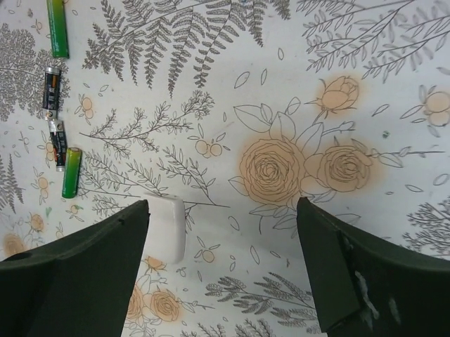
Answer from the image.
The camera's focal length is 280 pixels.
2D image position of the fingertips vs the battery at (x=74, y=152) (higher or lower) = Lower.
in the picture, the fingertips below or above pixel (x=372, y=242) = Above.
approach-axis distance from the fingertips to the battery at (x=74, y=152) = 7.1 cm.
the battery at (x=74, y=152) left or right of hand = Left.
